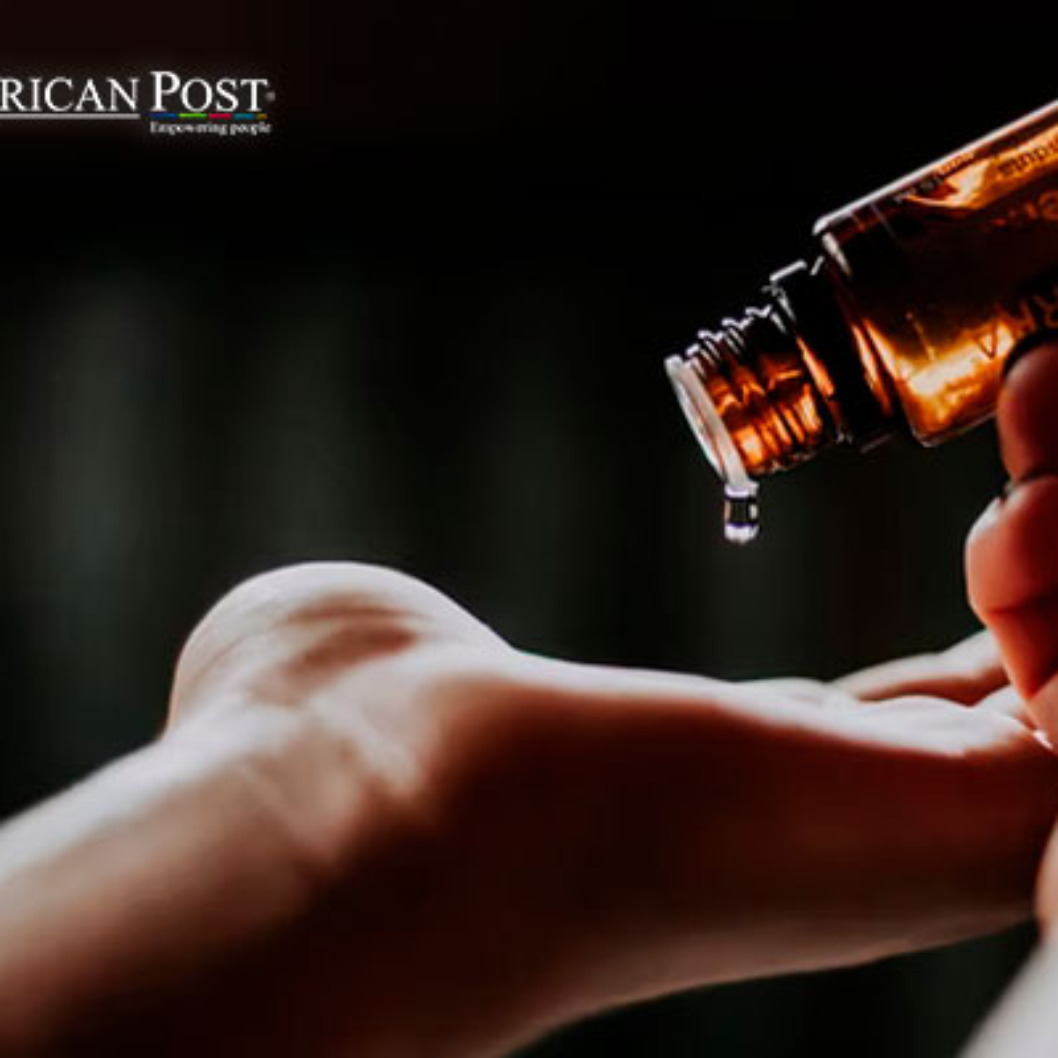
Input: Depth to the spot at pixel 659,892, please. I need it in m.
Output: around 0.196 m
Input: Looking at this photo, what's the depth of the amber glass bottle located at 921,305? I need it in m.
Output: around 0.201 m
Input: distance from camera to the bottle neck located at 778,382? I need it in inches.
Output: around 8.2 in
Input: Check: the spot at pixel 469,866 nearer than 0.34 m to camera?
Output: yep
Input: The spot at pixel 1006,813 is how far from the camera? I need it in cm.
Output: around 20.6 cm
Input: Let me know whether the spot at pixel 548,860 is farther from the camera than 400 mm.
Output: nope
